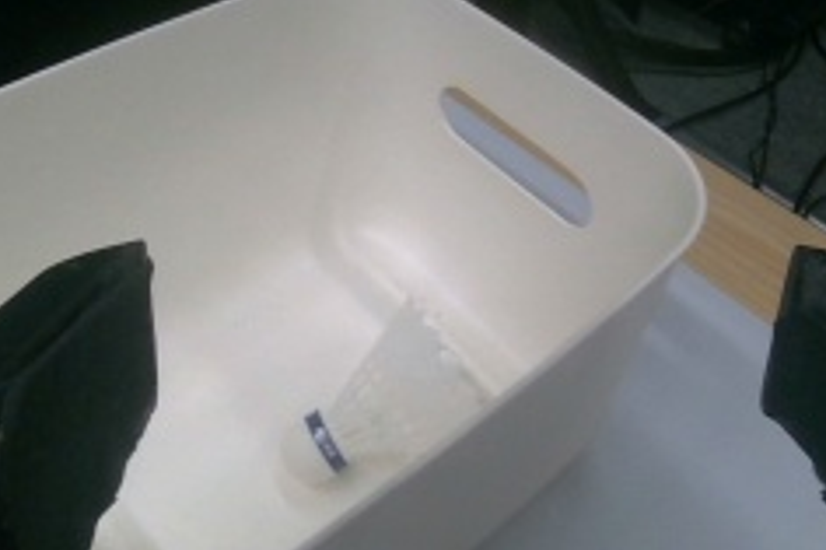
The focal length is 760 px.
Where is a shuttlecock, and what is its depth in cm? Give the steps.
Position in the image: (414, 394)
Edges: (318, 482), (449, 350)
Apparent size = √((449 - 318)² + (482 - 350)²) = 186 px
Actual size ≈ 8.4 cm
Depth = focal length · actual size / apparent size = 760 · 8.4 / 186 = 34.3 cm
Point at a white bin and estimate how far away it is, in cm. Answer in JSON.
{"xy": [278, 134], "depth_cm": 33.9}
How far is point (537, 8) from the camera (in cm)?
155.3
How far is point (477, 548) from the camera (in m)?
0.30
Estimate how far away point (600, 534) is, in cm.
30.0
